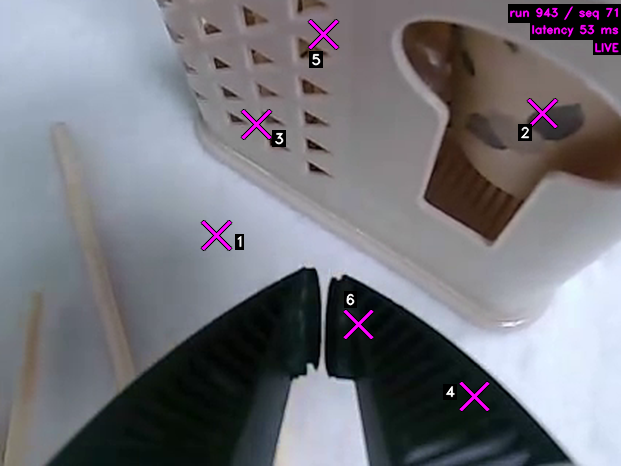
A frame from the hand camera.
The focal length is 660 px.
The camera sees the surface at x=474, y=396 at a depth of 0.099 m.
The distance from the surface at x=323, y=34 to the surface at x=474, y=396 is 0.079 m.
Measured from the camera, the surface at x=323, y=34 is 0.137 m away.
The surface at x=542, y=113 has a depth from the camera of 0.122 m.
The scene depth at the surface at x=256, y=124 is 0.205 m.
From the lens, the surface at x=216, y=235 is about 0.237 m away.
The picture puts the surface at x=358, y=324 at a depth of 0.121 m.
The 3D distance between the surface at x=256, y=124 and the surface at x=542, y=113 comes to 0.102 m.
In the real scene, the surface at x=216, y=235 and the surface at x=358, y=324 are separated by 0.124 m, point to point.
